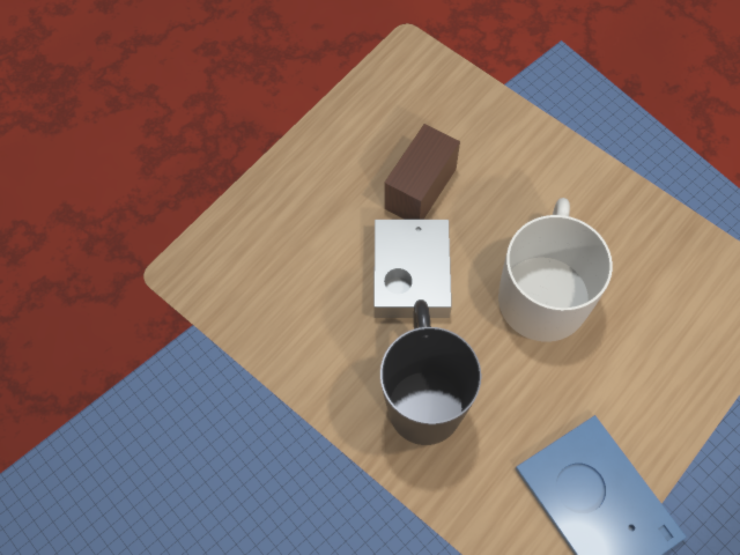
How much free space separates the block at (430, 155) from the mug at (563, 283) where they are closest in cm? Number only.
8.4
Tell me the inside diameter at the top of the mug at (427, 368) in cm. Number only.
6.9
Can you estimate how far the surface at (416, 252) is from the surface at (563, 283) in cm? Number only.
12.6
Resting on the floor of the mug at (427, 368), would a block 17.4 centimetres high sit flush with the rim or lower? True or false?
false
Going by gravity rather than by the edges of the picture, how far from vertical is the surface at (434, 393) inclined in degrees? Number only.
90
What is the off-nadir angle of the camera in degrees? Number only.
24
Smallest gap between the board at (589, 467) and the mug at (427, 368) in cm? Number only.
5.3
